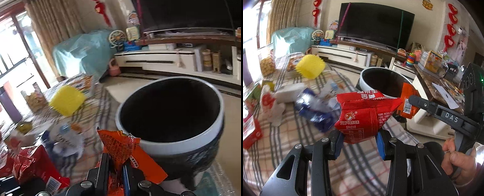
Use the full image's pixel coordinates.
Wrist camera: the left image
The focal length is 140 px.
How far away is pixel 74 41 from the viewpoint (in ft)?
7.26

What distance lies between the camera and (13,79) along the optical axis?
3.06m

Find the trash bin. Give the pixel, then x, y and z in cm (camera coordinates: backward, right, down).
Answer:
(172,144), at (-16.2, 6.7, 5.7)

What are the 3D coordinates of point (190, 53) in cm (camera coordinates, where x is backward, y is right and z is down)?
(-113.9, 63.7, -43.5)

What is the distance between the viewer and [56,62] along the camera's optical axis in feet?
7.54

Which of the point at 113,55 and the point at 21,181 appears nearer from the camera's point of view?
the point at 21,181

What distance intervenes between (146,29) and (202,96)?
153.8cm

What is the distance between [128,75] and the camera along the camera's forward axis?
193.7cm

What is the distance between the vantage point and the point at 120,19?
77.64 inches

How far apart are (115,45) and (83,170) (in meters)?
1.93

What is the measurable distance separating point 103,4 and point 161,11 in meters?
1.02

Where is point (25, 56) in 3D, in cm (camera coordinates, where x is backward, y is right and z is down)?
(-321.4, -263.3, -129.6)

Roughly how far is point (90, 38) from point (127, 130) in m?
2.09

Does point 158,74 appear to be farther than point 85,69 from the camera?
No

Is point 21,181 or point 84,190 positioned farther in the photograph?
point 21,181

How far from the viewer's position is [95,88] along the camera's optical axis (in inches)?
19.43

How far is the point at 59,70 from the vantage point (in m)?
2.32

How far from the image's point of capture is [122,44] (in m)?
1.90

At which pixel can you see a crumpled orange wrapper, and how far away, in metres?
[124,147], 0.108 metres
